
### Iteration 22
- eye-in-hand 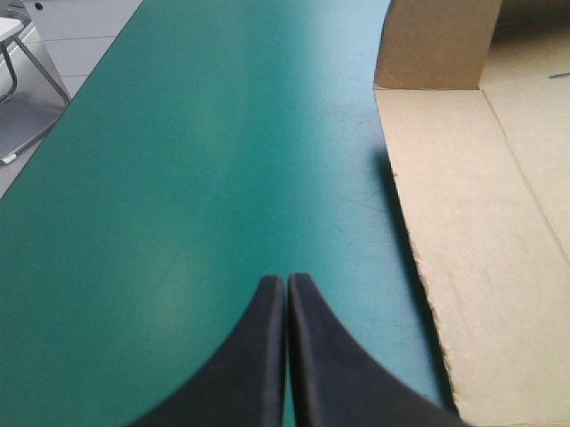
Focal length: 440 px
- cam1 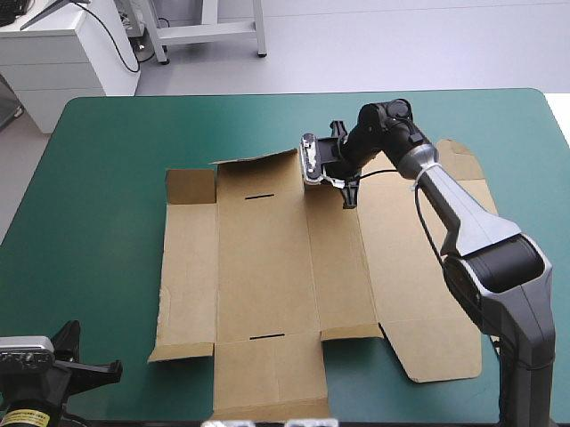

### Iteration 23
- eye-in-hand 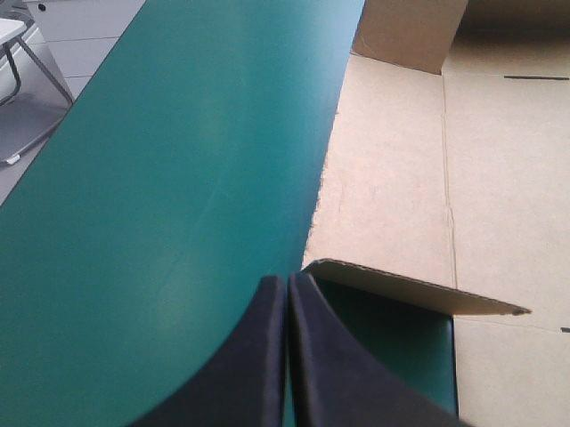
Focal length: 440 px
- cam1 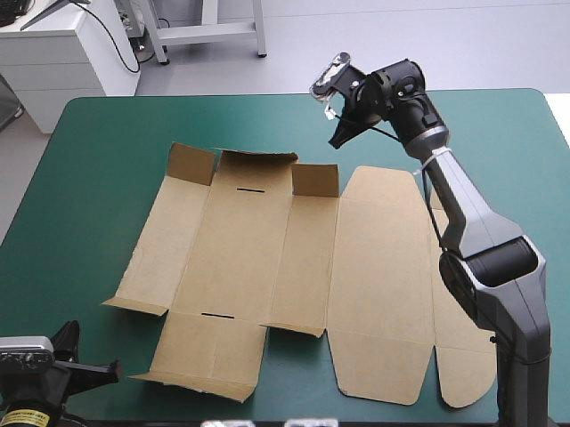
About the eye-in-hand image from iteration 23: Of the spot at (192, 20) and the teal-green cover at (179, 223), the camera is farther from the spot at (192, 20).
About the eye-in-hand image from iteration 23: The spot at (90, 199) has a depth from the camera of 38.7 centimeters.
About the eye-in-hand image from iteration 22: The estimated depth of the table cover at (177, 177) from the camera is 39.5 centimeters.
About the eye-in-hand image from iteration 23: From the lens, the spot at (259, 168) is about 39.5 centimeters away.
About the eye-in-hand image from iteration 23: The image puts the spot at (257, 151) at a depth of 41.2 centimeters.
